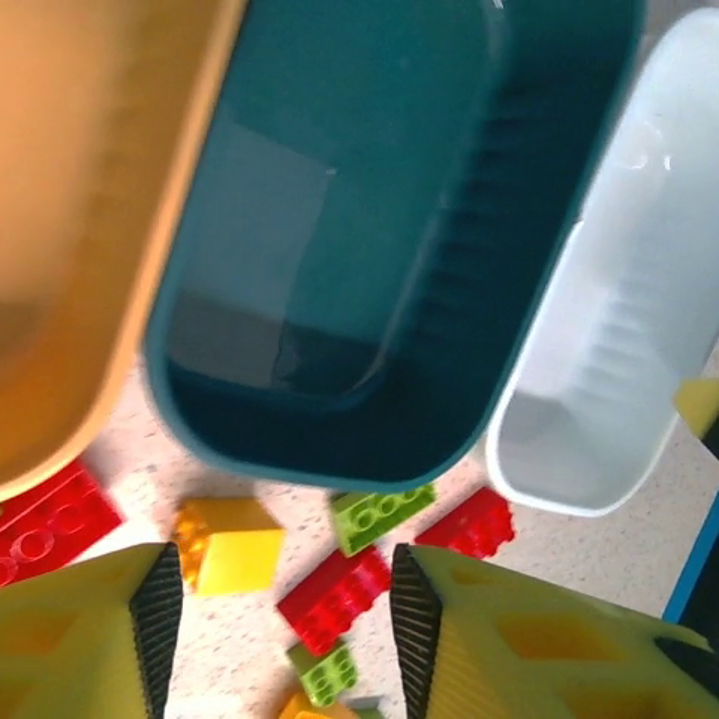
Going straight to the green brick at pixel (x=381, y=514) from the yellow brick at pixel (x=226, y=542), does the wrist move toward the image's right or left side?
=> Right
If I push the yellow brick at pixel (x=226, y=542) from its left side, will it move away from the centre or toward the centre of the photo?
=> Toward the centre
